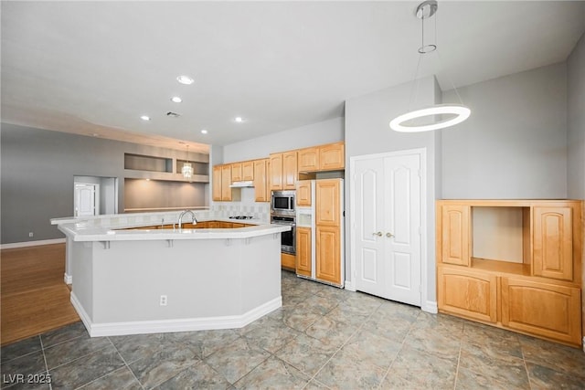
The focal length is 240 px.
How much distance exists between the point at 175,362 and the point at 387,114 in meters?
3.71

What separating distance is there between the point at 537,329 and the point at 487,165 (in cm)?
189

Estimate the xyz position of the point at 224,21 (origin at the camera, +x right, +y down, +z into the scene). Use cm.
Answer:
(-60, -152, 213)

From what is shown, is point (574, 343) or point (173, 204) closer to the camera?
point (574, 343)

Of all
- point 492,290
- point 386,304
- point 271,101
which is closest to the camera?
point 492,290

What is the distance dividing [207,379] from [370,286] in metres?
2.45

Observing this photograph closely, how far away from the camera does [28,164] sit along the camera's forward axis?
6.54 meters

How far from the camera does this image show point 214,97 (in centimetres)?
374

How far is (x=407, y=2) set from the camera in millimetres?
1929

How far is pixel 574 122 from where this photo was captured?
8.39 ft

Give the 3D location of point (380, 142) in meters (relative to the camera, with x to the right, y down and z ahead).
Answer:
(1.25, -0.75, 3.45)

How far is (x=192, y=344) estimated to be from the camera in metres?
2.37

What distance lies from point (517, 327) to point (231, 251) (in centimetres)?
318

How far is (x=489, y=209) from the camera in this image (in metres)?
3.18

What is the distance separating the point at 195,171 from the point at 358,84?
848cm

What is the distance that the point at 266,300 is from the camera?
3.06 m

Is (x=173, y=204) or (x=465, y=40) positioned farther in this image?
(x=173, y=204)

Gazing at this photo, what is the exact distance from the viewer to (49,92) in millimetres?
3613

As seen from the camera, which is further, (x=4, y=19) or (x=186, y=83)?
(x=186, y=83)

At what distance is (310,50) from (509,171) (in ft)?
9.34

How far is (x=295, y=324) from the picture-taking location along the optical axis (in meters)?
2.77

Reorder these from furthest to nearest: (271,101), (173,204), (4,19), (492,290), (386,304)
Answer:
(173,204) > (271,101) > (386,304) > (492,290) > (4,19)

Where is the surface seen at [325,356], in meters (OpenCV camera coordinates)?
(0.30, 1.47, 2.21)
